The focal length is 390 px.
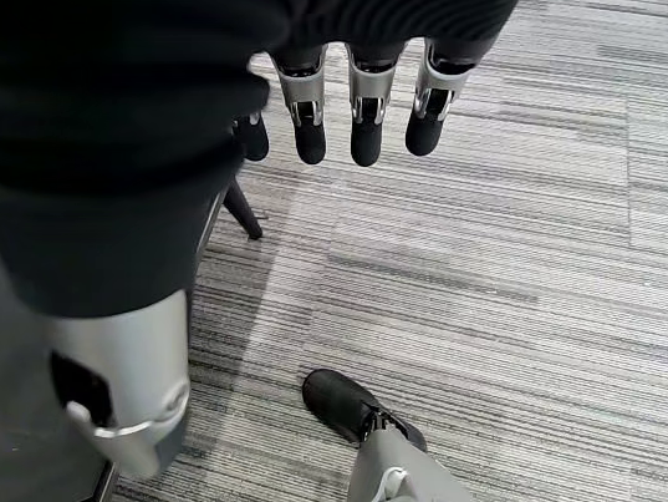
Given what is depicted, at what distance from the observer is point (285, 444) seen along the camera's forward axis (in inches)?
21.65

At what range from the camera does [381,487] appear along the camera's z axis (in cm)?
26.6

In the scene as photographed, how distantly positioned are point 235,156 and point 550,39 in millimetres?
930

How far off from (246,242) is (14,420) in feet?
1.481

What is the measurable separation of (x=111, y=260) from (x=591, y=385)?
652mm

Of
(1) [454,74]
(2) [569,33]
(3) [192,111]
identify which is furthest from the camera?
(2) [569,33]

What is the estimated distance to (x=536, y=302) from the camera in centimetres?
59.6

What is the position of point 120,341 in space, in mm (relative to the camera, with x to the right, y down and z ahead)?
(-39, 16, 71)

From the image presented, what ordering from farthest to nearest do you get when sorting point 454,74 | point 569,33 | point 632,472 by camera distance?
point 569,33 > point 632,472 > point 454,74

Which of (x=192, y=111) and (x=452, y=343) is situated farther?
(x=452, y=343)

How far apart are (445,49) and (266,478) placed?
0.581 metres

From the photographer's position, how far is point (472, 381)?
22.14 inches

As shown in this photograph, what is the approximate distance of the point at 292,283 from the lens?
0.638 metres

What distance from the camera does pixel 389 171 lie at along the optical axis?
702 millimetres

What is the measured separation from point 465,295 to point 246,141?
1.684 ft

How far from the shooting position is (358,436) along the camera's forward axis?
0.514m

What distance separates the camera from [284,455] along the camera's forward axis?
0.545 meters

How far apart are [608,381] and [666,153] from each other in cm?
40.8

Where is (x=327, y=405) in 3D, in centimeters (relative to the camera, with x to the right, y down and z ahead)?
(-0.9, 21.2, 53.9)

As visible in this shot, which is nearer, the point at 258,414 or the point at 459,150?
the point at 258,414

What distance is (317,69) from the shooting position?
0.140 meters

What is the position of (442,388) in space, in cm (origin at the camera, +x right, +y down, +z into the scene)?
(15.5, 19.6, 56.3)

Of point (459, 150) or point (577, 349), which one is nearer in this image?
point (577, 349)
